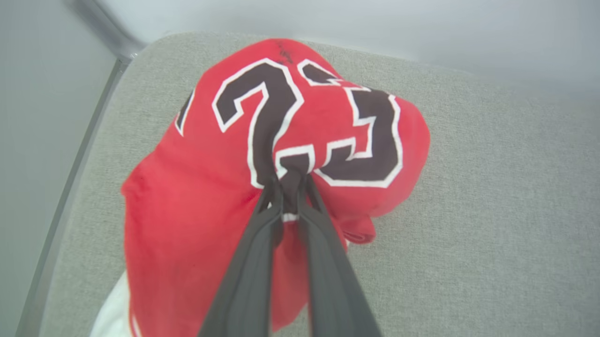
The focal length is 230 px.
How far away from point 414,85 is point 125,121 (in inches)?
12.49

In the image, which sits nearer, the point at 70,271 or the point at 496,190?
the point at 70,271

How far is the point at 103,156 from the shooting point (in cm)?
23.0

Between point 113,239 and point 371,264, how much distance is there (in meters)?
0.234

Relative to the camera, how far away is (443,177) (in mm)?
235

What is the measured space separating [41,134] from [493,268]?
662 millimetres

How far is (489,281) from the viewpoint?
20.5 cm

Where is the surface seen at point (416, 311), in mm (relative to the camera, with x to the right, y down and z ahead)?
(102, 131, 193)

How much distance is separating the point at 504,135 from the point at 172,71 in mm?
402

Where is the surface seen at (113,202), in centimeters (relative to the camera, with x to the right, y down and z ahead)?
(-17.5, 3.9, 21.2)

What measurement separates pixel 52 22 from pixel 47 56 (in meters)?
0.057

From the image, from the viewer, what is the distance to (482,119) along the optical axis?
26.8 centimetres

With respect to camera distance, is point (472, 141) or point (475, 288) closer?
point (475, 288)

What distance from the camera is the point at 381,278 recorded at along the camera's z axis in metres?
0.199

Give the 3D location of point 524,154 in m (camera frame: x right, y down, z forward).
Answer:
(0.263, -0.009, 0.256)

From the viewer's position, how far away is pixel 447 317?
0.193 metres

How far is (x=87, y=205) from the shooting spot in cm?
21.4

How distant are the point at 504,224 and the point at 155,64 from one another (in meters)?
0.420

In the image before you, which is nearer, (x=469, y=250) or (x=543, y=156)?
(x=469, y=250)

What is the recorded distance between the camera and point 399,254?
0.206 meters

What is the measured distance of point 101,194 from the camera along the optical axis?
216 millimetres
